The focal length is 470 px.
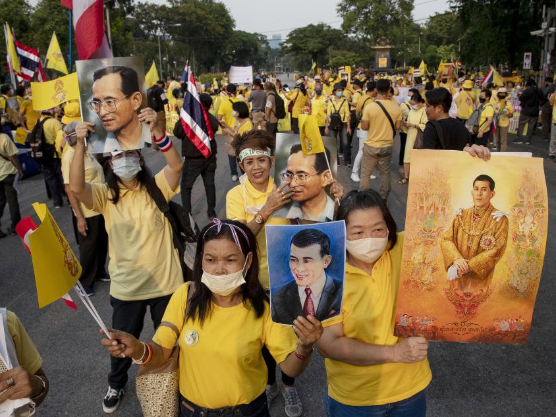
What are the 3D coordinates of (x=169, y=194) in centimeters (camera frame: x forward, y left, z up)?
(304, 70, 9)

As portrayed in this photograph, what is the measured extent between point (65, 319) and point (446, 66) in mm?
18108

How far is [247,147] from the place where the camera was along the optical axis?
10.4ft

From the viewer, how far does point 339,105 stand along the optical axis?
11.0 meters

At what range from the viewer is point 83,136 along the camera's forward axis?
8.67 ft

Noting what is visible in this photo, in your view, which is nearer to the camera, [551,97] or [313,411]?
[313,411]

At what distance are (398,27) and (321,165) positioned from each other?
7541 cm

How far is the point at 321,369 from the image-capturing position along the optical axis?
3753 mm

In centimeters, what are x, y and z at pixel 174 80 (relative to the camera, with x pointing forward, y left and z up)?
(2021, 446, 552)

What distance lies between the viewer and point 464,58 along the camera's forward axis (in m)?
32.9

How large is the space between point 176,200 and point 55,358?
5152mm

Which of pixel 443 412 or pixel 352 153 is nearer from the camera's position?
pixel 443 412

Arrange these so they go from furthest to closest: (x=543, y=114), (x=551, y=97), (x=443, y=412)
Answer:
(x=543, y=114) → (x=551, y=97) → (x=443, y=412)

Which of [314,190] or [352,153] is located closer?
[314,190]

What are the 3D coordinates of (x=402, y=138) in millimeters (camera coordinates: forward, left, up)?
(10669, -2791, 1586)

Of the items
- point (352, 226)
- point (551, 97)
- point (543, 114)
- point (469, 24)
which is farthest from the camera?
point (469, 24)

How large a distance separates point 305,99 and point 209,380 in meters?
12.2

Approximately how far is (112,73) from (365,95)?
26.2 feet

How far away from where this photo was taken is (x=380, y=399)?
6.68ft

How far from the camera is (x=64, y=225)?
7546mm

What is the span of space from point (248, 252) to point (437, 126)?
11.9 ft

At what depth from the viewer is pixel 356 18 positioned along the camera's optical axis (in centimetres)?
7174

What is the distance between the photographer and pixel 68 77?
293cm
